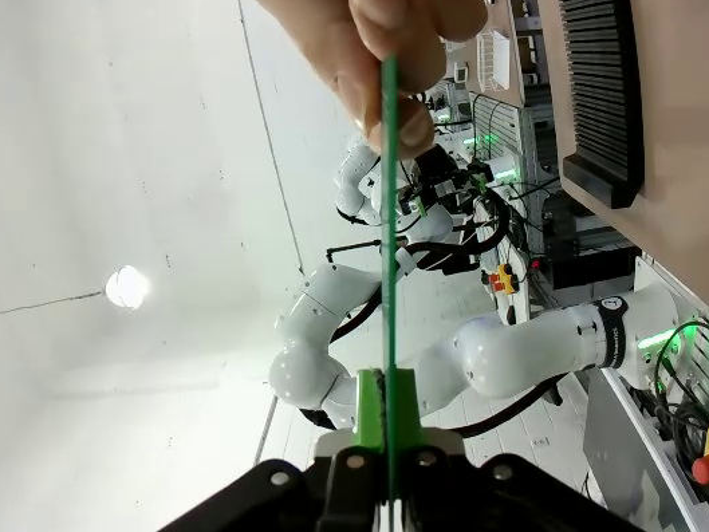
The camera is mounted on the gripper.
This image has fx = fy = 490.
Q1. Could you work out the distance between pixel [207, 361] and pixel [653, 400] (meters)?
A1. 4.52 m

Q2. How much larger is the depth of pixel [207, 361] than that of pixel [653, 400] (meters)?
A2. 3.93 m

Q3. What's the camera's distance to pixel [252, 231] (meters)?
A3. 5.38 m

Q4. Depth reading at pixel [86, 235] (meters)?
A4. 5.22 m

